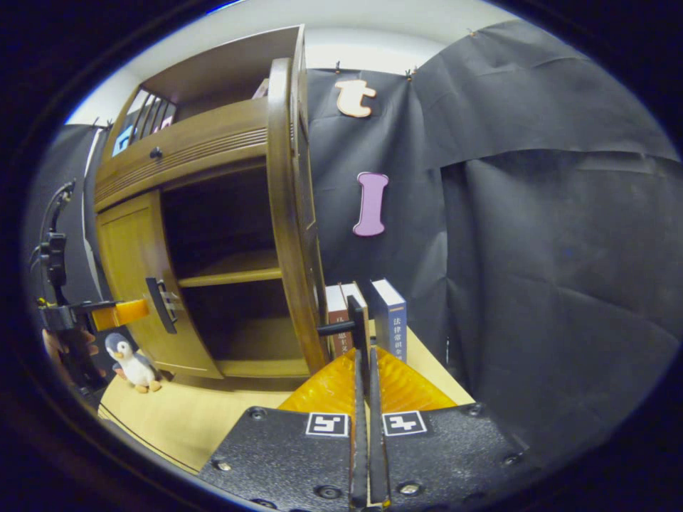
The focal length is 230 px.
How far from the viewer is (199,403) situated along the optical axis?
432 mm

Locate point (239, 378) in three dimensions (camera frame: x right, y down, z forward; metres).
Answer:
(-0.332, 0.431, 0.568)

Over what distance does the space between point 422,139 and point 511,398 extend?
1.265 meters

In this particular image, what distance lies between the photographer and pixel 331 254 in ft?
3.327

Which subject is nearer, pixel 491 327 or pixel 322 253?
pixel 491 327

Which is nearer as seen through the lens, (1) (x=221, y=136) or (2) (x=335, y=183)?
(1) (x=221, y=136)

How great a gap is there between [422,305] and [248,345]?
2.738 feet

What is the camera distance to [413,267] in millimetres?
1050

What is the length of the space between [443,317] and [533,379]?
0.664 m

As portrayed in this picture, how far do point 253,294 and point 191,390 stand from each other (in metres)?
0.457

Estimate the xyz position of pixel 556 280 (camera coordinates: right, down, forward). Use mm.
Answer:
(508, 63, 359)

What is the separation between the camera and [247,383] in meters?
0.550

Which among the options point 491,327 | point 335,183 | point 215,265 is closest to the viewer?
point 215,265

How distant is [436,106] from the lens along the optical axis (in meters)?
0.693

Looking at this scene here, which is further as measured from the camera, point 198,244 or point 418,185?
point 418,185

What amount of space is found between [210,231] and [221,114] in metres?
0.401

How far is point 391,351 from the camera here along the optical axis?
0.460 metres

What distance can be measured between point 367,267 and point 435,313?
0.450m

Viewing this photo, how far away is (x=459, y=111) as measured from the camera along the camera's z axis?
1.839ft

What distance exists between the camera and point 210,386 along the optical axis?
0.516 m

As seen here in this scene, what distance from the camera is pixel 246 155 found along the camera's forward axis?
0.315 metres

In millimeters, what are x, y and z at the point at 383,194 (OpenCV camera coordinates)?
(180, -310, 961)

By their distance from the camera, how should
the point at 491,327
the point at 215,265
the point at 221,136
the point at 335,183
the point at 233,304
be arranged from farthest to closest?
the point at 335,183
the point at 233,304
the point at 491,327
the point at 215,265
the point at 221,136
